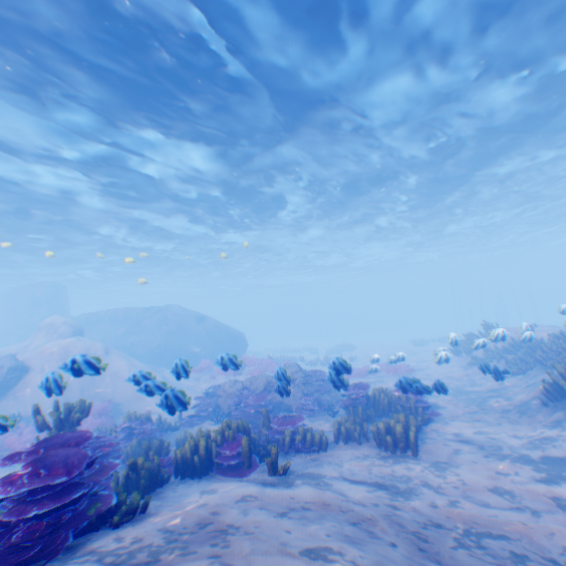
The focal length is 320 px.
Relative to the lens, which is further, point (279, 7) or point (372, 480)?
point (279, 7)

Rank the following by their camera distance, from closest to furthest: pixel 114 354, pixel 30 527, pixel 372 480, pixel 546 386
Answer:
pixel 30 527 → pixel 372 480 → pixel 546 386 → pixel 114 354

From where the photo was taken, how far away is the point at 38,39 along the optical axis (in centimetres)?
1002

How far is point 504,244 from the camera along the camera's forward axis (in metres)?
48.8

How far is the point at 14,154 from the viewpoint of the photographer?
1543cm

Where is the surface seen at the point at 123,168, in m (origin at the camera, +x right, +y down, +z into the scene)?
(-8.50, -6.11, 17.51)

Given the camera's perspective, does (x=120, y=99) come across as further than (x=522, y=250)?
No

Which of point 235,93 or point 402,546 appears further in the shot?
point 235,93

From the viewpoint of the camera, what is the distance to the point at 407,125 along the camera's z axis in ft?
52.9

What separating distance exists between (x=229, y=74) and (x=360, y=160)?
379 inches

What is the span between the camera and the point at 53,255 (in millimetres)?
16870

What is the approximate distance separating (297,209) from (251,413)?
58.9 feet

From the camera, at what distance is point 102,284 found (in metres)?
49.5

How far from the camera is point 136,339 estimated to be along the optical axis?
27.3 m

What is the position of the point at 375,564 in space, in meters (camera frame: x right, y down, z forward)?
(0.93, 2.82, 3.10)

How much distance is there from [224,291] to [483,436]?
215ft

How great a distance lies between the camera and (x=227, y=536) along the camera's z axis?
3.53 metres

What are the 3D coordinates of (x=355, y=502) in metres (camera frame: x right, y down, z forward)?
(1.16, 3.51, 4.99)

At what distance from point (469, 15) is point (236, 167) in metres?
11.9

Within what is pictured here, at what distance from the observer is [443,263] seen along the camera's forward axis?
203 feet

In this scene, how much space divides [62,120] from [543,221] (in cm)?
4592

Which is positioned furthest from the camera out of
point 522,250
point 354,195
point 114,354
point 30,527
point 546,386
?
point 522,250

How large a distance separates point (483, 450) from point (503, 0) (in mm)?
13125
